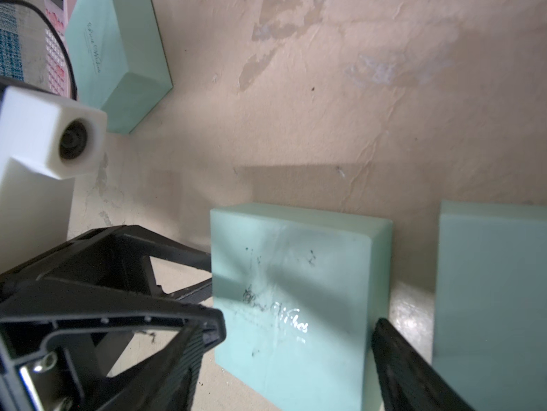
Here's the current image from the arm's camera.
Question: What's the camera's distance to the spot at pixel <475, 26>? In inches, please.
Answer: ~3.5 in

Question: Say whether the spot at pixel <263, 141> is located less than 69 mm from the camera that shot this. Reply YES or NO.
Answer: NO

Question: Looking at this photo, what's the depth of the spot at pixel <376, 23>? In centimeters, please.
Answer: ~11.0 cm

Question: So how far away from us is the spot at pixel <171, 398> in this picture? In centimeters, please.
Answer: ~7.8 cm

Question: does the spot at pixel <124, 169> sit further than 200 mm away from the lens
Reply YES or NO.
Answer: YES

